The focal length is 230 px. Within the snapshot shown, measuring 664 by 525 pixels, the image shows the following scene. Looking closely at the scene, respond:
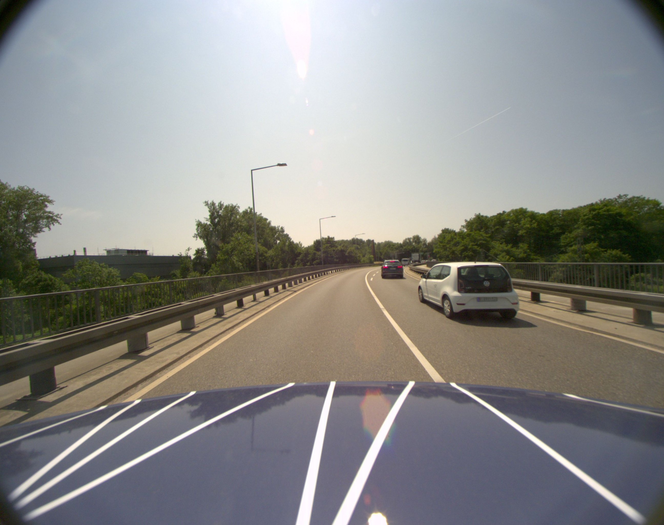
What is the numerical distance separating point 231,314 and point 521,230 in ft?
291

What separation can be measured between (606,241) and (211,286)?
88.4m

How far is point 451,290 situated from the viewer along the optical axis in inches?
229

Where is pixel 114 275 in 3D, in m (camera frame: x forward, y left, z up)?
(48.41, 45.47, -2.27)

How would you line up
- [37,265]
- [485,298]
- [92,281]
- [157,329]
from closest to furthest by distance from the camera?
[157,329]
[485,298]
[92,281]
[37,265]

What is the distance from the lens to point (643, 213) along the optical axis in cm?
6625

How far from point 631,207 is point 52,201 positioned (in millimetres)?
161693

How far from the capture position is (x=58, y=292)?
162ft

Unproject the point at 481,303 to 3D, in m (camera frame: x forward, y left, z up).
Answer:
(4.55, -2.90, -0.75)

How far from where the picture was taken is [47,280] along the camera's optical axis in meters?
48.7

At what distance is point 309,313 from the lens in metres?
7.79

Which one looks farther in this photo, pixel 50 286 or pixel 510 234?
pixel 510 234

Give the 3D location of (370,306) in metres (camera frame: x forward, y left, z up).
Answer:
(8.66, -1.36, -1.54)

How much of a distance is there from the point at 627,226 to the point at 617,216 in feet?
15.5

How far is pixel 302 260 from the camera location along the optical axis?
66.6 metres

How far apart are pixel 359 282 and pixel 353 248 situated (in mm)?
46545

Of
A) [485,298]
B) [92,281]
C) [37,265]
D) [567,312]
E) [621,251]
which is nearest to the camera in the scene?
[485,298]

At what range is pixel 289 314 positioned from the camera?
7.69 metres

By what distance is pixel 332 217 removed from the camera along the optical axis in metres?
37.0

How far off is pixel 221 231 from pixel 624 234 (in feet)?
369

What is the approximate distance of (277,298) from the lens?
35.0 feet

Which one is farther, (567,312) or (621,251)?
(621,251)

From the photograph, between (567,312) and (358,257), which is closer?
(567,312)
